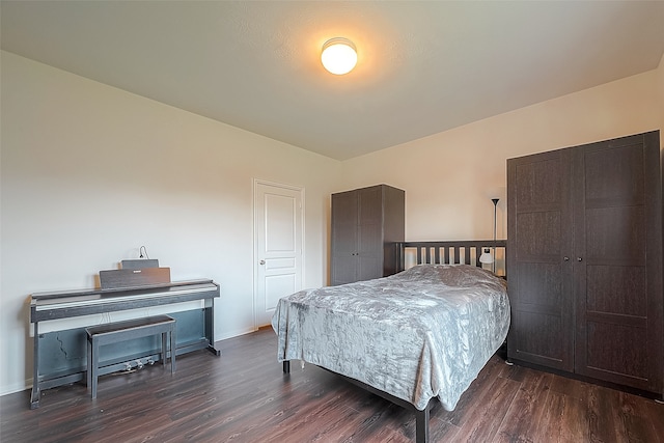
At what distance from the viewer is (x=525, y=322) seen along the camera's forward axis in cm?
268

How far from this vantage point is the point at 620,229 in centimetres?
225

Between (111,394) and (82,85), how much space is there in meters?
2.79

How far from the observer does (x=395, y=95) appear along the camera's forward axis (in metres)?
2.95

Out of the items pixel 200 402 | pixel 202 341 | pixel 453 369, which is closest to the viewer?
pixel 453 369

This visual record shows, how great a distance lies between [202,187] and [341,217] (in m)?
2.08

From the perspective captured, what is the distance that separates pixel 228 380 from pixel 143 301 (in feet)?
3.49

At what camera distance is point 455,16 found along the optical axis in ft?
6.24

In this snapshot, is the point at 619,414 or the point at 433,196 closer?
the point at 619,414

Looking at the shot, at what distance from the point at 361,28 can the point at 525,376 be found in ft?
10.5

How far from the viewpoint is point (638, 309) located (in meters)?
2.17

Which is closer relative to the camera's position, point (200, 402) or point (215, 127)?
point (200, 402)

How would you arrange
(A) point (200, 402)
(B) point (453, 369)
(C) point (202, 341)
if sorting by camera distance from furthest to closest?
(C) point (202, 341) > (A) point (200, 402) > (B) point (453, 369)

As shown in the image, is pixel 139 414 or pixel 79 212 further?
pixel 79 212

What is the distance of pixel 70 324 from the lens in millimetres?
2521

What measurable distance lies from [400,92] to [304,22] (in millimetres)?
1300

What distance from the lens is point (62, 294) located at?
7.75 feet

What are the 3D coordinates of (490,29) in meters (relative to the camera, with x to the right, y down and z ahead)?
(1.14, -1.38, 2.01)

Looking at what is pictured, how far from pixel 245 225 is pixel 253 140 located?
122cm

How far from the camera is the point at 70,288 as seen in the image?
2.56m

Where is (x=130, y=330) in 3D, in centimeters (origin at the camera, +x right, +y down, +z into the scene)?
(-175, 95, 244)

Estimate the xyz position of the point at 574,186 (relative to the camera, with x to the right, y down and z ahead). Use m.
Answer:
(2.12, -0.31, 2.45)

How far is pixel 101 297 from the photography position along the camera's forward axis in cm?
244
